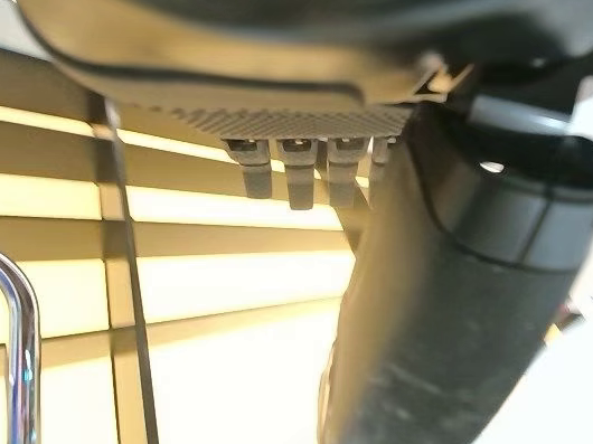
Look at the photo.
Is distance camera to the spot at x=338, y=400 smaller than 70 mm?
No.
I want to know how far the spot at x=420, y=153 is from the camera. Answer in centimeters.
5.9 cm.
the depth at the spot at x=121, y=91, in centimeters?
6.5 cm.
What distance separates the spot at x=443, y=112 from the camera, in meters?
0.058 m.
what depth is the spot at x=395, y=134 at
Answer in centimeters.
8.1 cm.
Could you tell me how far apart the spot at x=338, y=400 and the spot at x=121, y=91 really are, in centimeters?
9.6 cm.
